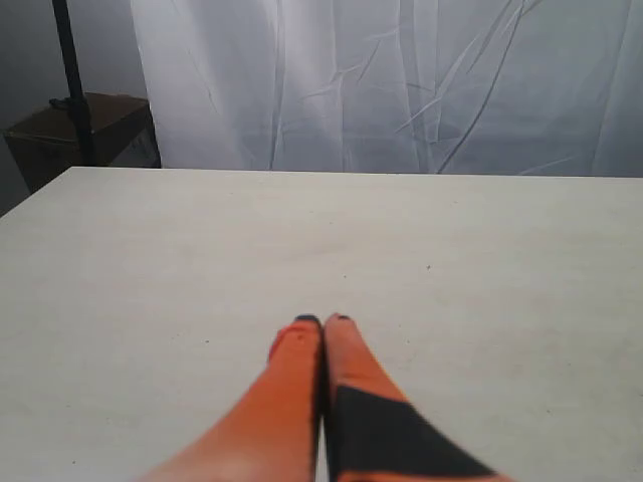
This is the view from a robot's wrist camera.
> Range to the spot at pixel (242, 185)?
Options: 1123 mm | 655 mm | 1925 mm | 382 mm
655 mm
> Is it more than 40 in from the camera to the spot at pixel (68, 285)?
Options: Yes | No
No
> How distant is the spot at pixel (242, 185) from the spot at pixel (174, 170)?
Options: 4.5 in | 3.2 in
4.5 in
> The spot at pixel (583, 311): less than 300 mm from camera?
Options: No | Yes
No
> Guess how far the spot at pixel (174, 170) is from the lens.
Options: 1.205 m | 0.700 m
0.700 m
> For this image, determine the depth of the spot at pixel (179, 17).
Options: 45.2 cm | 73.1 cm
73.1 cm
